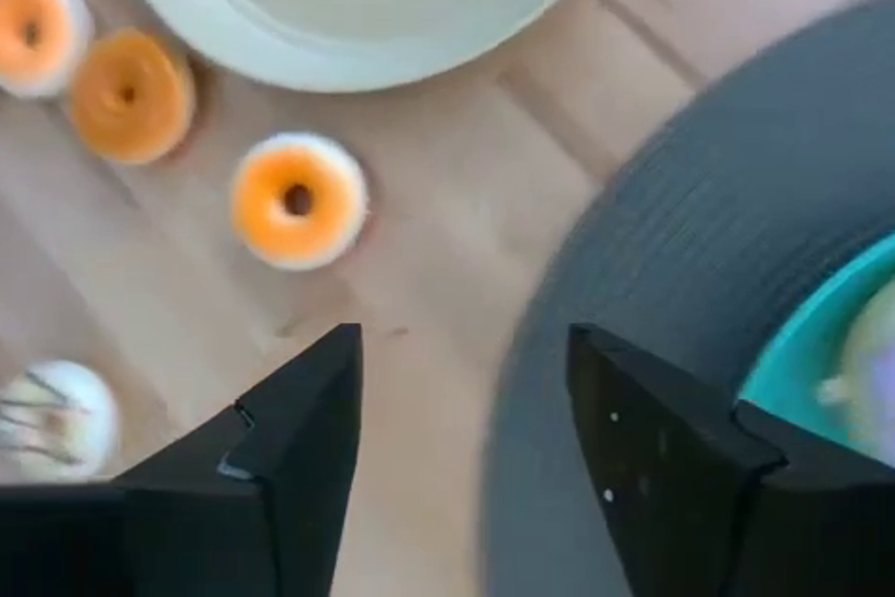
[request] To protect a centred gripper from the teal plate at <799, 358>, on which side should a bumper pad go, right or left?
[reply] Right.
[request] To slide the teal plate at <799, 358> to the nearest side edge of the photo, which way should it move, right or left?
[reply] Right.
